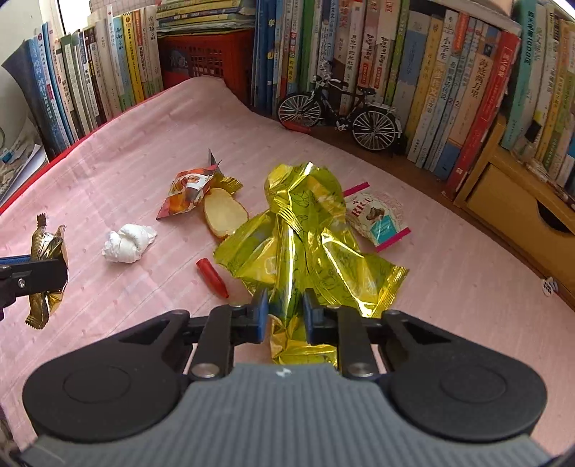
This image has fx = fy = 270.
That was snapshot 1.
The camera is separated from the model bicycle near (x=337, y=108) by thirty-five centimetres.
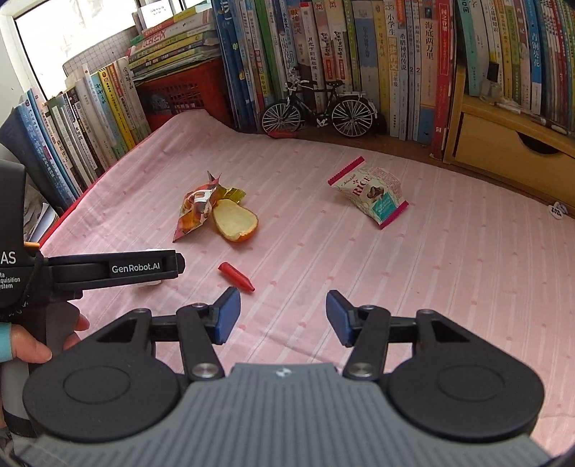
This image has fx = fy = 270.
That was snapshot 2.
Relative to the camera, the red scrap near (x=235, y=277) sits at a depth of twenty-four centimetres.
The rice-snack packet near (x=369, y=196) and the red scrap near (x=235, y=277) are sixteen centimetres apart.
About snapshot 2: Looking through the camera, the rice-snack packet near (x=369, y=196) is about twenty-seven centimetres away.
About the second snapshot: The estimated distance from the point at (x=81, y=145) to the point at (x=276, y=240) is forty-two centimetres.
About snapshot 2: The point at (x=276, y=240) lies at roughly twenty-seven centimetres from the camera.
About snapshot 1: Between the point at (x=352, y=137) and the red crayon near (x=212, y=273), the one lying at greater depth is the point at (x=352, y=137).
